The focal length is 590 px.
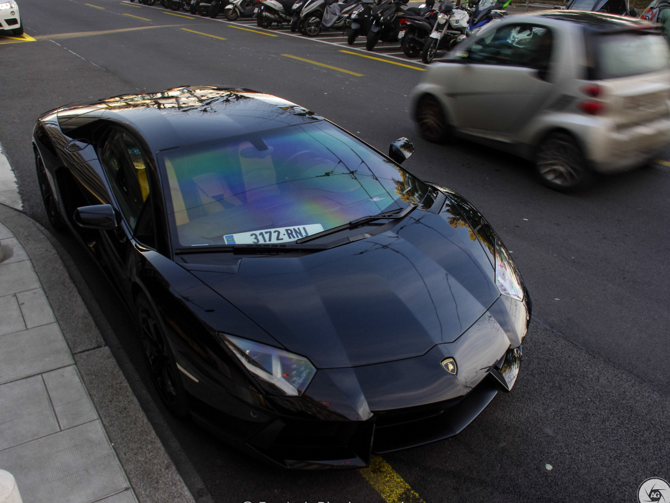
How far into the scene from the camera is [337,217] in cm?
343

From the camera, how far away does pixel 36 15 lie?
74.3ft

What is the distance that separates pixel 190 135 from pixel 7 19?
52.1 ft

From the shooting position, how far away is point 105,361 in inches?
141

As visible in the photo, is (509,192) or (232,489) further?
(509,192)

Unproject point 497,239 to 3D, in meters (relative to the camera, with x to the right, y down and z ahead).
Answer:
(1.01, -0.07, 3.66)

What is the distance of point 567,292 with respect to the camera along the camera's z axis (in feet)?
14.4

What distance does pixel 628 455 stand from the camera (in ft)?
9.64

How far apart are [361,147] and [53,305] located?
8.09 feet

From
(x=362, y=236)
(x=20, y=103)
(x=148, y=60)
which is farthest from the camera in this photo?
(x=148, y=60)

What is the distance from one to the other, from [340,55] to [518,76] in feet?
30.1

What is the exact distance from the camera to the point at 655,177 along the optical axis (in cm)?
671

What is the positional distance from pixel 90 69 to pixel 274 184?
10.7 meters

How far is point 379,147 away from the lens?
7.57m

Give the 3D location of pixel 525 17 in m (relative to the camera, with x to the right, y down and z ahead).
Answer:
(2.15, -2.64, 6.63)

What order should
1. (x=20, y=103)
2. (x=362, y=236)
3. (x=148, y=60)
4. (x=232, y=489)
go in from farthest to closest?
(x=148, y=60) → (x=20, y=103) → (x=362, y=236) → (x=232, y=489)

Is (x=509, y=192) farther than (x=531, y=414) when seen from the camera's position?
Yes

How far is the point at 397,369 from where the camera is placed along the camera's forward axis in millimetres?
2588

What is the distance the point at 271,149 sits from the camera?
12.0 feet

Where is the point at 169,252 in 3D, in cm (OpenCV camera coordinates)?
(-88, 0, 312)

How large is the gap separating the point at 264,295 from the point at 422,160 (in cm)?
483

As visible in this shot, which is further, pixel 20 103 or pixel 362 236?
pixel 20 103

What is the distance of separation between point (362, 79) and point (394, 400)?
33.4 feet
